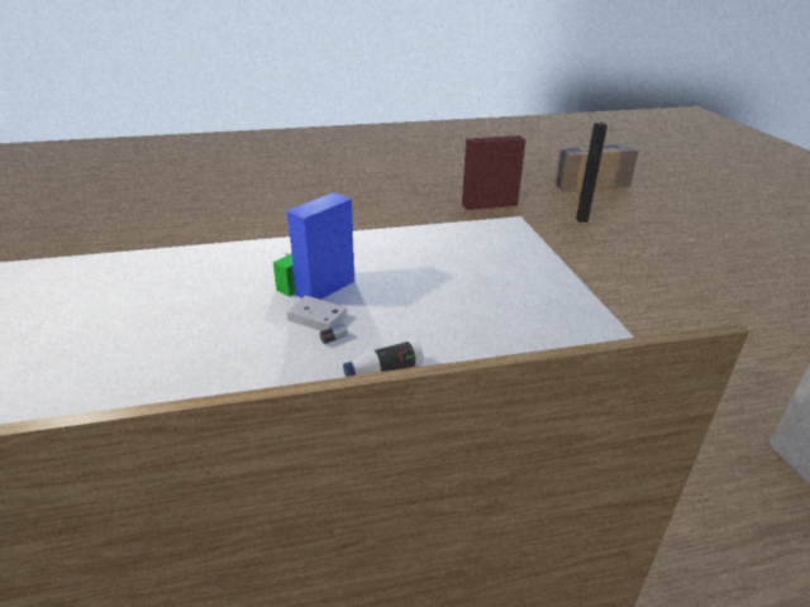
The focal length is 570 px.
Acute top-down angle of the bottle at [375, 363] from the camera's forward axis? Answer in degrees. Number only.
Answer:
65
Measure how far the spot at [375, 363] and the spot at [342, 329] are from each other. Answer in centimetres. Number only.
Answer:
14.2
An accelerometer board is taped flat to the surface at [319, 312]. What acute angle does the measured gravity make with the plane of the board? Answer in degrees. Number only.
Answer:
89
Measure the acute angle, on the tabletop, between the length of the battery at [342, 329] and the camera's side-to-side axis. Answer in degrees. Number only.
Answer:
35
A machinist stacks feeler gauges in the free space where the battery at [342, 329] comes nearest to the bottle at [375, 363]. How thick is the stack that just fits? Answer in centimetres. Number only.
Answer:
9.5
